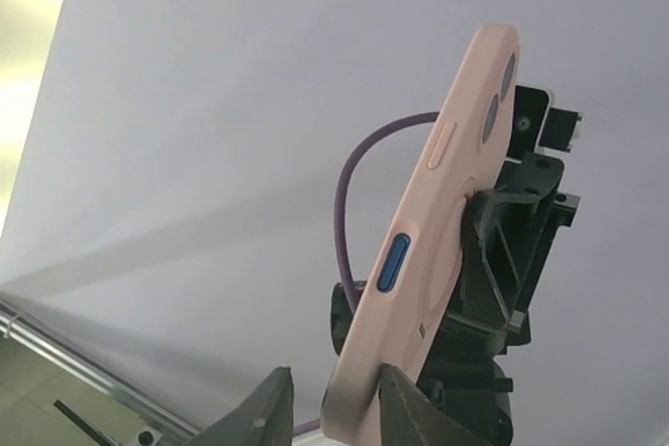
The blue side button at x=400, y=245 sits 4 centimetres from the gripper's fingertips.
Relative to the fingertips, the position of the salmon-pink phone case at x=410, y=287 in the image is higher.
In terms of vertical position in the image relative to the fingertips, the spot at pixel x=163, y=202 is further up.
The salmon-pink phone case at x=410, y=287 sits 3 centimetres from the gripper's fingertips.
